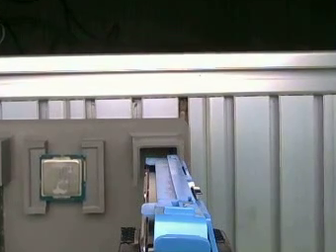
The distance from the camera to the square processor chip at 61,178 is 31.4cm.
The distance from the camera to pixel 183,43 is 116.8cm.
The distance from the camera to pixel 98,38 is 114.2cm.
